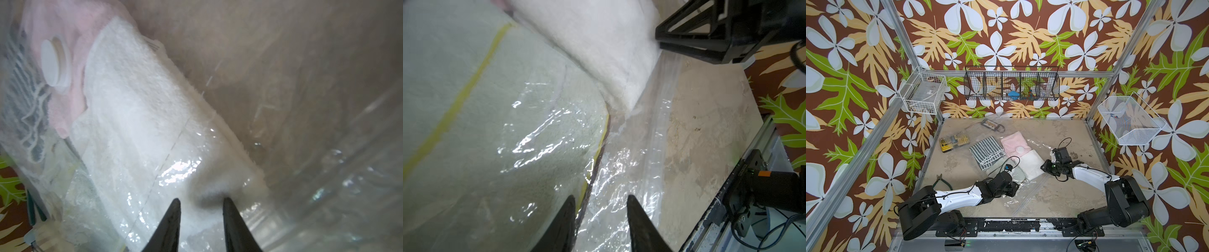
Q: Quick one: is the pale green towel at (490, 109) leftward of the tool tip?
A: Yes
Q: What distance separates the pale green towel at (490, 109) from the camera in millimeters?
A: Approximately 89 millimeters
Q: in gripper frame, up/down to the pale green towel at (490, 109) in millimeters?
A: Up: 55 millimeters
